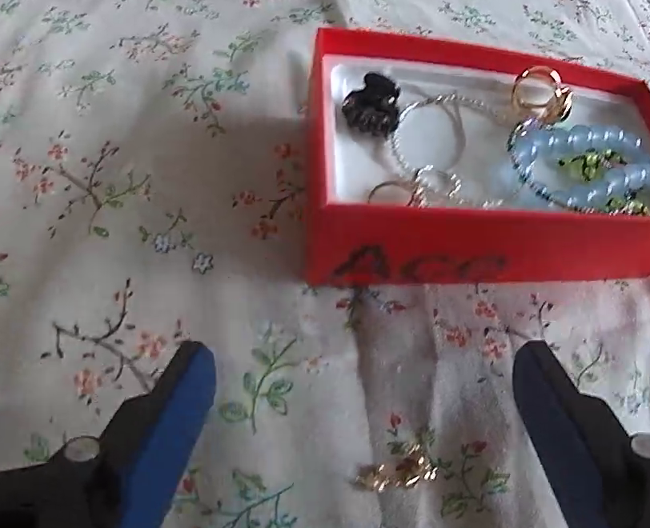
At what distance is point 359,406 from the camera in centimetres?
17.8

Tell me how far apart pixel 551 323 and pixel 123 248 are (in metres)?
0.181

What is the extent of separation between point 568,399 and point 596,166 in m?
0.146

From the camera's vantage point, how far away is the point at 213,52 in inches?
10.24

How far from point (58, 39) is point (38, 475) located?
291 millimetres

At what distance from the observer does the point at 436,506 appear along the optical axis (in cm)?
16.4

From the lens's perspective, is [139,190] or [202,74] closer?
[139,190]

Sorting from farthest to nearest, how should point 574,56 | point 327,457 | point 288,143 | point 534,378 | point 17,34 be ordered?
1. point 574,56
2. point 17,34
3. point 288,143
4. point 327,457
5. point 534,378

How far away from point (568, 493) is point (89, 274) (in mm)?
177

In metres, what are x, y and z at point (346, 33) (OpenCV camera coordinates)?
(0.008, -0.096, 0.190)

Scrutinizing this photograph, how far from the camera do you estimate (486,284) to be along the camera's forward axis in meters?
0.205

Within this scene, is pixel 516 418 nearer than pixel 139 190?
Yes

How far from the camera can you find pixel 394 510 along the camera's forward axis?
6.34 inches

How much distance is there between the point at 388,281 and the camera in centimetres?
19.9

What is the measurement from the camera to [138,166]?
8.13 inches

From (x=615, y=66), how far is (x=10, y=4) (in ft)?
1.540

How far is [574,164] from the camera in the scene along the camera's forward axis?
7.70 inches

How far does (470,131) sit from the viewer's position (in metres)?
0.201

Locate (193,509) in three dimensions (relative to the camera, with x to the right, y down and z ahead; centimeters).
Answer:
(-4.6, 8.5, 15.2)

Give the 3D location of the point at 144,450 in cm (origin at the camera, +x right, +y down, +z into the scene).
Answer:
(-3.2, 3.3, 7.8)

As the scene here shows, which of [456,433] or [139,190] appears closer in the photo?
[456,433]

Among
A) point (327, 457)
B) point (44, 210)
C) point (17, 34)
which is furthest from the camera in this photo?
point (17, 34)

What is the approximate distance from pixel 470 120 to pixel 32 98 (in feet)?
0.747
